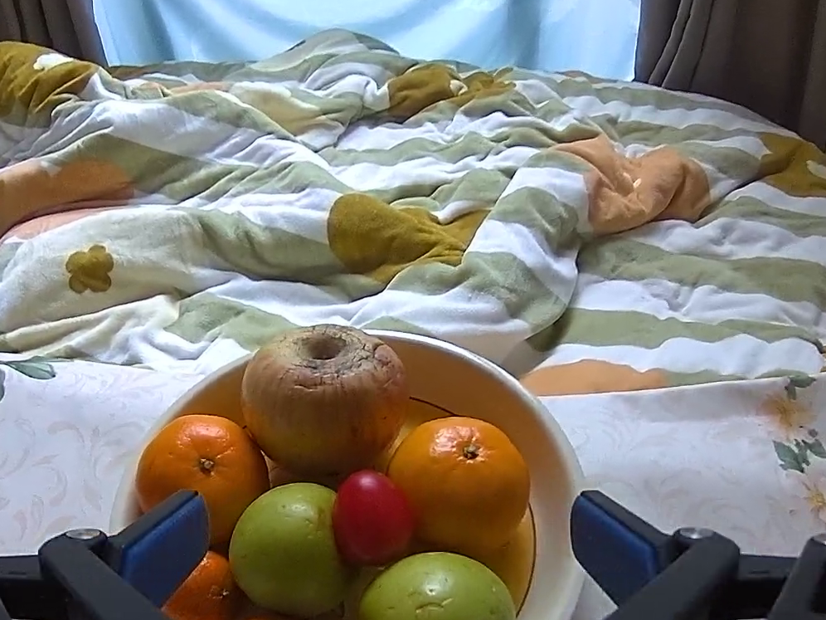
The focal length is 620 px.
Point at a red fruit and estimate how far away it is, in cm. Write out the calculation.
Location: (374, 514)
Endpoints: (373, 471), (373, 565)
Apparent span = 565 − 471 = 94 px
Actual span ≈ 3.4 cm
Distance = focal length × actual span ÷ apparent span = 620 × 3.4 ÷ 94 = 22.4 cm
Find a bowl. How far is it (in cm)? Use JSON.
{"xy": [448, 378], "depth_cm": 29.4}
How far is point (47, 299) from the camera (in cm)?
65.5
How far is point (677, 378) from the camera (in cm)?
49.6
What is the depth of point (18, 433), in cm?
31.2
